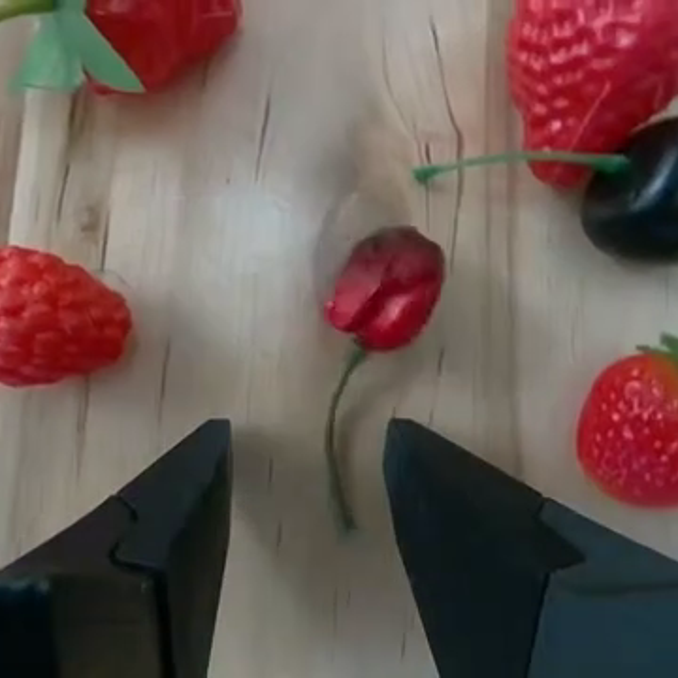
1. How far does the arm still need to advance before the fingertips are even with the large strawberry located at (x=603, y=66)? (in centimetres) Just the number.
0.9
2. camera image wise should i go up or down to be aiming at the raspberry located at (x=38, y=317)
up
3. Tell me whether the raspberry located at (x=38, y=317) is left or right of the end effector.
left
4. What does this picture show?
It shows a gripper's two dark fingers over a light wooden surface scattered with what look like fake berries and cherries.
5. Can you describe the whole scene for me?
Several red fruit pieces that look artificial, along with a shiny black cherry, are spread out on a pale wooden surface with visible grain and cracks. A dark red piece with a thin green stem lies near the middle. Two dark gripper fingers reach in from the bottom of the view.
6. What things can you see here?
A dark red cherry-like piece with a green stem, a black cherry, several red berries that look like toys, and two dark gripper fingers on a wooden surface.
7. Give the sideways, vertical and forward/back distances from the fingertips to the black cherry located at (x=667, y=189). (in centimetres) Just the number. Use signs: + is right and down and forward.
5.6, -4.5, 0.6
